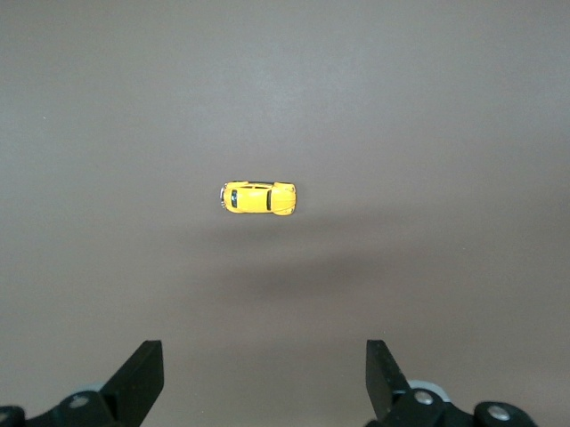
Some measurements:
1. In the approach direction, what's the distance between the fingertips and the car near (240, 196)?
approx. 32.9 centimetres
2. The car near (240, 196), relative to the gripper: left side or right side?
left
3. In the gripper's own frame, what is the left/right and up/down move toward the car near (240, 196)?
5.6 centimetres to the left; 6.4 centimetres up
